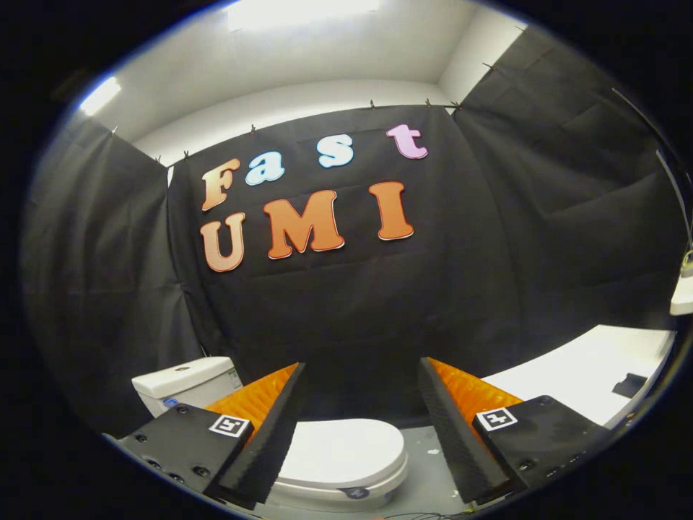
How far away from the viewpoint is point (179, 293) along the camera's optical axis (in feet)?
4.141

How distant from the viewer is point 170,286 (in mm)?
1222

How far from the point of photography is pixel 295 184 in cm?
130.7

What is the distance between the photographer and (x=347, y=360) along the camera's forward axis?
113.6 centimetres

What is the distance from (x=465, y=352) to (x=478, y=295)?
0.360 m

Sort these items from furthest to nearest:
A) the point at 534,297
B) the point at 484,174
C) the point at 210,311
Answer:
the point at 210,311, the point at 484,174, the point at 534,297

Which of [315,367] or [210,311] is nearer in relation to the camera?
[315,367]

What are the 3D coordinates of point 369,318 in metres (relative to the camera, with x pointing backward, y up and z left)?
(-1.147, -0.338, -0.116)

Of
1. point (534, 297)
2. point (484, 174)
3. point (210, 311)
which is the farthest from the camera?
point (210, 311)

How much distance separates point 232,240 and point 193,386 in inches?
41.61

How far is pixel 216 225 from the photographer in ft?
4.478

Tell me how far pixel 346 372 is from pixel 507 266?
110.3 centimetres

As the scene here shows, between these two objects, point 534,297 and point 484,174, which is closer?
point 534,297

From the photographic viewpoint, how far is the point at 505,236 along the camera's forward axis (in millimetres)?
1103

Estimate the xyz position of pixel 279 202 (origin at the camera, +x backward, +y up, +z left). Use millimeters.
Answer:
(-1296, 382, 393)

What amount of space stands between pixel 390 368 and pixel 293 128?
1857 millimetres

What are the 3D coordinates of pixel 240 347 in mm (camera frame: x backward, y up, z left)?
(-1253, -598, 657)

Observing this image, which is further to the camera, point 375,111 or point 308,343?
point 375,111

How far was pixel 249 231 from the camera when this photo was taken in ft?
4.294

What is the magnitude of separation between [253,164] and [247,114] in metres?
0.780

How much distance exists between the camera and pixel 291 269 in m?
1.239

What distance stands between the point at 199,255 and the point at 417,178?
1468 mm

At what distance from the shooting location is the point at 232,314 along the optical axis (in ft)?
4.169
